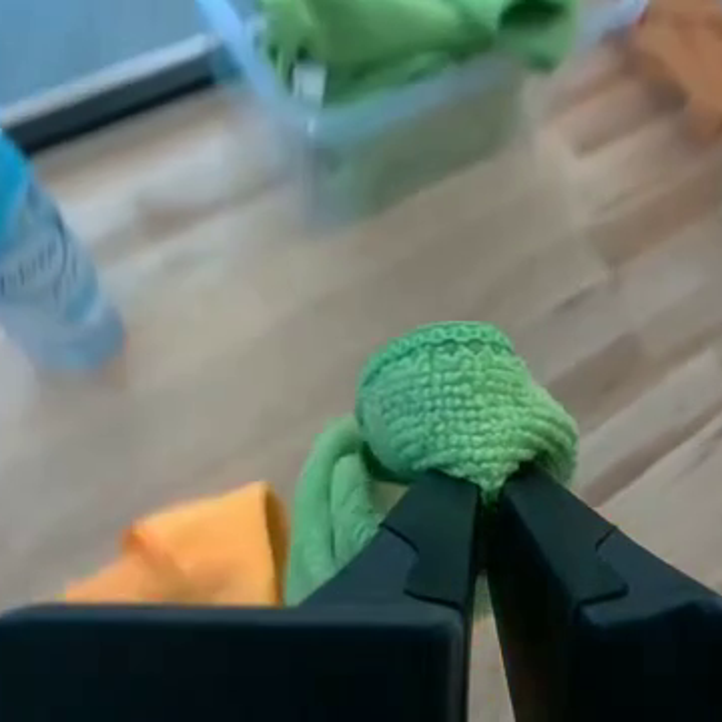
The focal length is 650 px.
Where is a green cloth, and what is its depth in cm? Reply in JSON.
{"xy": [382, 43], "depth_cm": 34.0}
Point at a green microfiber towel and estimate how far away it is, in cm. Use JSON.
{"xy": [456, 418], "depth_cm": 9.7}
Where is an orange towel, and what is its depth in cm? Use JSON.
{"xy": [203, 552], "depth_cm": 35.1}
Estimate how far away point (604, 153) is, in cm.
53.4
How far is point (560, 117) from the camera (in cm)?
53.7
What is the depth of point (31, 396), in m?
0.394
